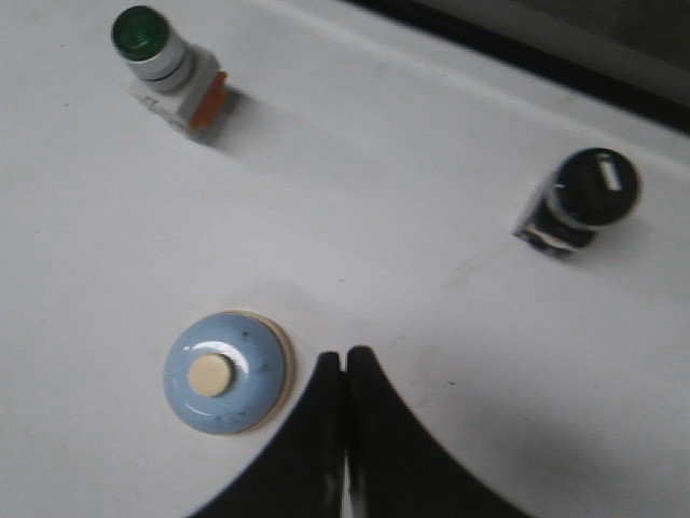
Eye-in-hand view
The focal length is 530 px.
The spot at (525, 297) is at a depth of 28.2 cm.
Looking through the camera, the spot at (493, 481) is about 26.7 cm away.
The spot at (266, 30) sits 31.9 cm from the camera.
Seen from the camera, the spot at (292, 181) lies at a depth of 30.2 cm.
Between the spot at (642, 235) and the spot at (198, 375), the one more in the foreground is the spot at (198, 375).
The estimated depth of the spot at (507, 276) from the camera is 28.4 cm.
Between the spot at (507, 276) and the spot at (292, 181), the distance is 12.9 cm.
